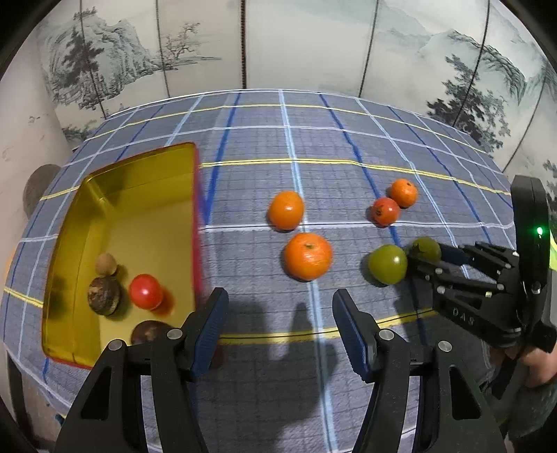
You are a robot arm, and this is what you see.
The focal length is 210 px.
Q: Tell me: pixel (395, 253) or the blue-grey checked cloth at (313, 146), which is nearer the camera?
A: pixel (395, 253)
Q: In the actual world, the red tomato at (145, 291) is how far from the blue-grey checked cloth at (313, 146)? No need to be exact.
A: 29cm
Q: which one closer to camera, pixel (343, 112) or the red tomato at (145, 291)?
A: the red tomato at (145, 291)
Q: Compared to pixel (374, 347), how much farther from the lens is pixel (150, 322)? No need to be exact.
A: 7cm
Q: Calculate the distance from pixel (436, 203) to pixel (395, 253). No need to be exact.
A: 17cm
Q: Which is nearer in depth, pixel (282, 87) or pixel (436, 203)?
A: pixel (436, 203)
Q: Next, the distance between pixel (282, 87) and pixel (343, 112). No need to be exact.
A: 49cm
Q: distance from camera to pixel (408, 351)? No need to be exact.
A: 6cm
